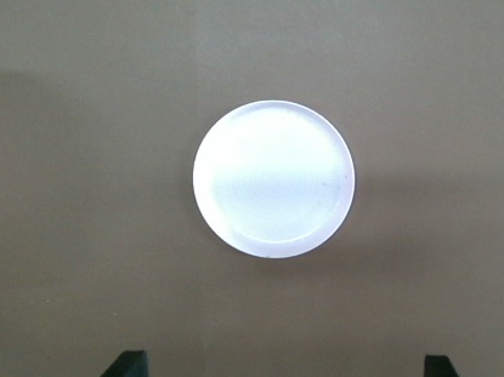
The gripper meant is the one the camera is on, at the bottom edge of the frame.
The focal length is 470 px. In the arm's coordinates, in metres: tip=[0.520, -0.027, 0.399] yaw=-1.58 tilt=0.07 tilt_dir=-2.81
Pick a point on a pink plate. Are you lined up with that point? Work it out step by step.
Pink plate: at (273, 177)
Where the gripper would land: (300, 183)
Gap right in the picture ≈ -0.031 m
Gap up in the picture ≈ 0.007 m
Picture right, in the arm's axes = (cos(yaw), sin(yaw)) = (cos(-1.58), sin(-1.58)) = (-0.009, -1.000)
Picture up, in the arm's axes = (-sin(yaw), cos(yaw)) = (1.000, -0.009)
Move = gap right × picture right + gap up × picture up = -0.031 × (-0.009, -1.000) + 0.007 × (1.000, -0.009) = (0.007, 0.031) m
Goal = tip + move = (0.520, -0.027) + (0.007, 0.031) = (0.527, 0.004) m
Length of the move = √(0.007² + 0.031²) = 0.032 m
Lined up (within 0.02 m)? 0.032 ≥ 0.02, so no
